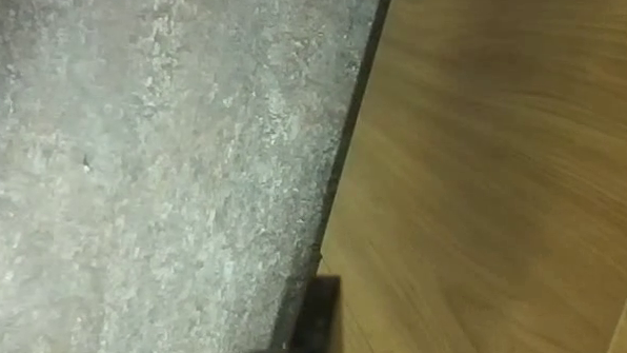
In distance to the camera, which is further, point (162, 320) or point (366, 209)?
point (162, 320)

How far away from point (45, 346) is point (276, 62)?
1.348 feet

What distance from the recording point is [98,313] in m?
0.901

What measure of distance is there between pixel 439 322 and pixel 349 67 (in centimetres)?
45.0

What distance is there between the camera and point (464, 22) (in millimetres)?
591

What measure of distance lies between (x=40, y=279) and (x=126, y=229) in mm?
107

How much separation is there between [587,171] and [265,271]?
1.911 ft

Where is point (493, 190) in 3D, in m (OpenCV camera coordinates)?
(0.115, 0.009, 0.483)

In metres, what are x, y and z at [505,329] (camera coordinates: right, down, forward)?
(0.110, 0.087, 0.430)

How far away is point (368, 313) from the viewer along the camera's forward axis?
64.3 centimetres

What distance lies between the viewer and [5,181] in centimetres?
85.3

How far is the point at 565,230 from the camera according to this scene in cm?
39.6

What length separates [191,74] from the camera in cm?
86.6

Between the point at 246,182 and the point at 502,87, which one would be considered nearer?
the point at 502,87

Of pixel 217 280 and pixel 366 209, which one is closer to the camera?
pixel 366 209

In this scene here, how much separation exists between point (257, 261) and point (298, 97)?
0.199 m

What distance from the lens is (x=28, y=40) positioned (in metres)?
0.828

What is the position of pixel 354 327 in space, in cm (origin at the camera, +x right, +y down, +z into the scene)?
(3.6, 13.1, 66.9)

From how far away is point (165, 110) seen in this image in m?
0.868

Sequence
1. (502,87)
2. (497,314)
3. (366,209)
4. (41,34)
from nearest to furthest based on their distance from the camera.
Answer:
(497,314) → (502,87) → (366,209) → (41,34)

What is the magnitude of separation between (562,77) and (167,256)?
1.894ft

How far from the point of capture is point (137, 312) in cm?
90.9

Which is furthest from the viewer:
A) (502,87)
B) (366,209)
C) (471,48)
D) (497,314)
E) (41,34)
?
(41,34)
